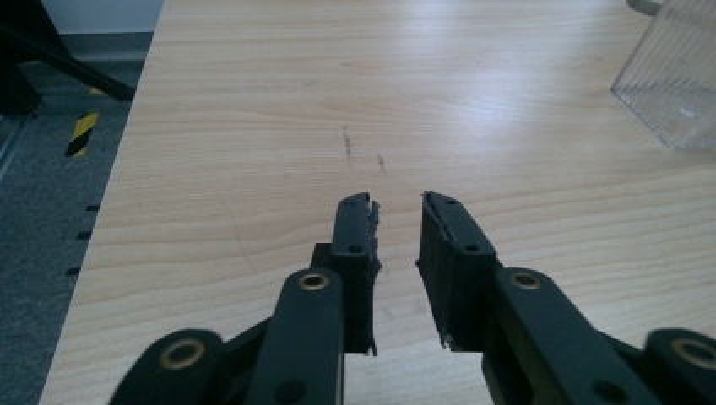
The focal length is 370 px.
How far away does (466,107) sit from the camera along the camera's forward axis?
0.291 meters

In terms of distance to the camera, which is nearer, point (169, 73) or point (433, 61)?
point (169, 73)

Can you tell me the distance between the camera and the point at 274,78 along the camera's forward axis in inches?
11.80

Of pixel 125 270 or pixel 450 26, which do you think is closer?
pixel 125 270

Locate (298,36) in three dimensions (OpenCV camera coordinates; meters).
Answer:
(-0.057, -0.157, 0.343)

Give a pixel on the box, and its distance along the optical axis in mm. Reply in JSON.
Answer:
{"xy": [671, 83], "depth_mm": 267}

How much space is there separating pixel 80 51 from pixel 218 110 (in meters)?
1.528

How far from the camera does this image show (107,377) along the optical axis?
157 millimetres

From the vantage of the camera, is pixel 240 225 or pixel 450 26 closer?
pixel 240 225

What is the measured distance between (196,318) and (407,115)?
0.649 feet

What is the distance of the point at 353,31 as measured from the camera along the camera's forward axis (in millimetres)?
355

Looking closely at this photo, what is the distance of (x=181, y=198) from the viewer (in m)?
0.219

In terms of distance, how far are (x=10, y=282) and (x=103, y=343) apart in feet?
3.235

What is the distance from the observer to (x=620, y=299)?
0.640ft

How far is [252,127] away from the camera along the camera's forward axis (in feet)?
0.857

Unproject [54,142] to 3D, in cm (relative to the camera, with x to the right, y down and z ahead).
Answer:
(-95.0, -18.9, 113.8)

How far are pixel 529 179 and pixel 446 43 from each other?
0.177 m

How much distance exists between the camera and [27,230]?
94.0cm
